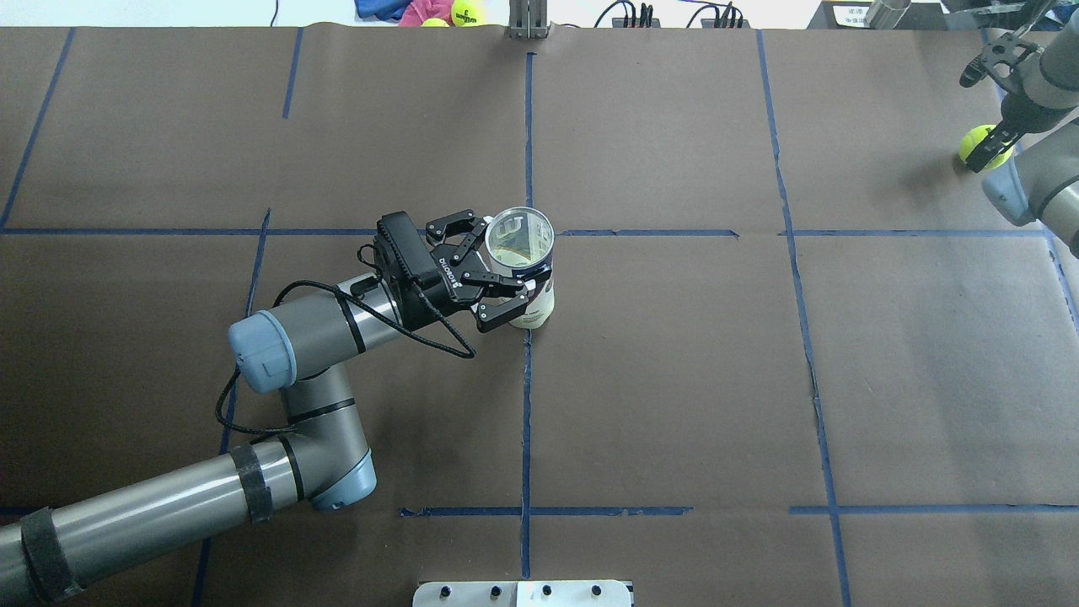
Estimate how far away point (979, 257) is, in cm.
89.3
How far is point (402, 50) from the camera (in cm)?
102.3
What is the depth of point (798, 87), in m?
0.995
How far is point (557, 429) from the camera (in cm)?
79.4
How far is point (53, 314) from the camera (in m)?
0.842
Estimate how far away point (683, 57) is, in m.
1.023
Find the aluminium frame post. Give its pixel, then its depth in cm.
(527, 18), 98.9 cm
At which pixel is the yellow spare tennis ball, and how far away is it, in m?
(464, 13), 1.118 m
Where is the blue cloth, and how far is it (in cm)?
(384, 10), 117.5 cm
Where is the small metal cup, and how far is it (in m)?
(881, 13), 1.073 m
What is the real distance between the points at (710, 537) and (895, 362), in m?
0.363
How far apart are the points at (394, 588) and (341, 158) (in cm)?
63.6
